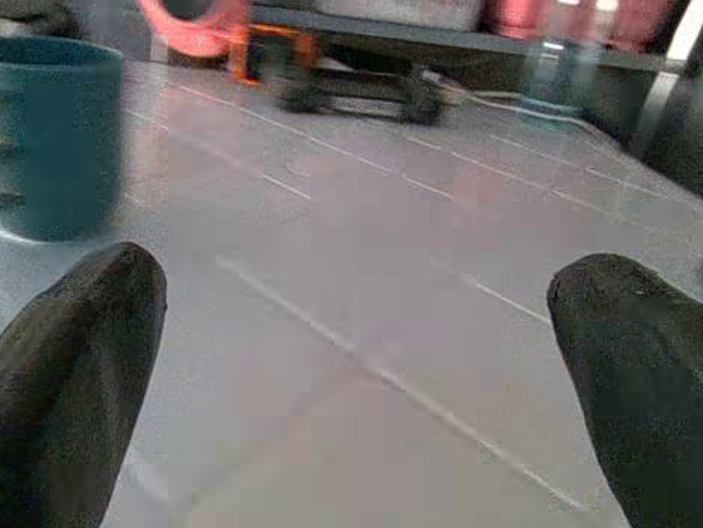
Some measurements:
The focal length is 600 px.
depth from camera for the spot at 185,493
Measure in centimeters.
I'd say 17.6 centimeters.
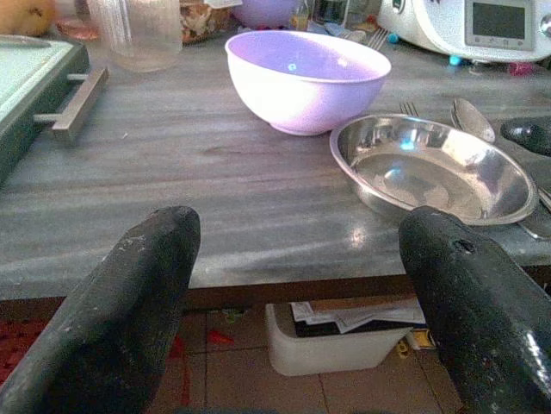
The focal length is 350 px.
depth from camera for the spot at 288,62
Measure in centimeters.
I'd say 33.4 centimeters.
